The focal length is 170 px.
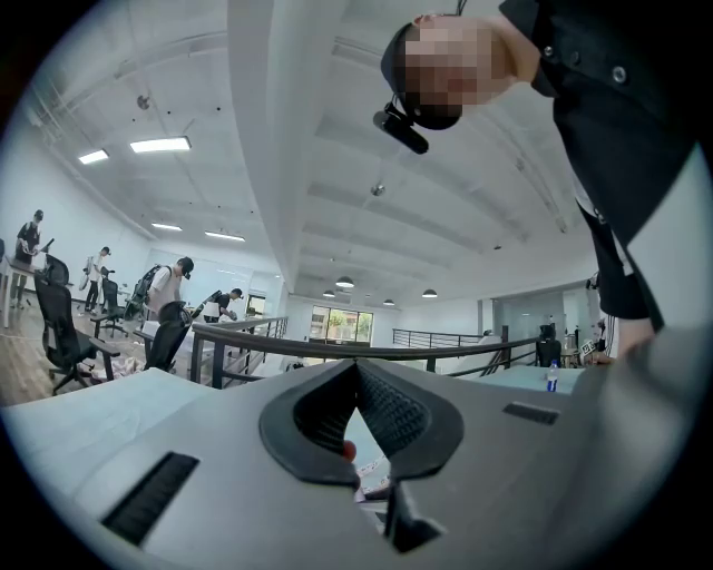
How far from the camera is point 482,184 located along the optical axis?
7.857ft

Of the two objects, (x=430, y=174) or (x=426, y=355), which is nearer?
(x=426, y=355)

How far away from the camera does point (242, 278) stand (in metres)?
4.69

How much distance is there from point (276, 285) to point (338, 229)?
2760mm

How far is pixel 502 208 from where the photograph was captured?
9.285 ft

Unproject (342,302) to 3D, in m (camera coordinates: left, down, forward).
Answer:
(0.538, 0.829, 6.826)

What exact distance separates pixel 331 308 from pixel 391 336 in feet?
9.00

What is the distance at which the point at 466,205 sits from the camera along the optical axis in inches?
122.70

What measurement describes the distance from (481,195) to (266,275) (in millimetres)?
6311

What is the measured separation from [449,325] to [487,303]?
5.225ft

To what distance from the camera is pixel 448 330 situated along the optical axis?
18.391 feet

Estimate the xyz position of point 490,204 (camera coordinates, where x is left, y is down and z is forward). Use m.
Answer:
(-2.891, -1.672, 2.829)

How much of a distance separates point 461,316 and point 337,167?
602.1 centimetres

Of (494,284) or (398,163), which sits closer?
(398,163)

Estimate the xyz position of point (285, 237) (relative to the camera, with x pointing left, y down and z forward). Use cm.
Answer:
(109.0, -69.6, 246.0)

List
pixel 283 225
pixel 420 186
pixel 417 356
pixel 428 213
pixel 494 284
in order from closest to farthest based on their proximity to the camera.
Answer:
pixel 417 356
pixel 283 225
pixel 420 186
pixel 428 213
pixel 494 284

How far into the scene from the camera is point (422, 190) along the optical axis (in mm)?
2969

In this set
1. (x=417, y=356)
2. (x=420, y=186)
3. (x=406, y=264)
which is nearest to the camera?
(x=417, y=356)

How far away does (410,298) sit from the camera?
715.7 centimetres

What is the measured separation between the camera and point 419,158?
222.0cm

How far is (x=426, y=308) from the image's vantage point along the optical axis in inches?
257.77

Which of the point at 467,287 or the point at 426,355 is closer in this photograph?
the point at 426,355

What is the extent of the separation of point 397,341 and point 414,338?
756mm
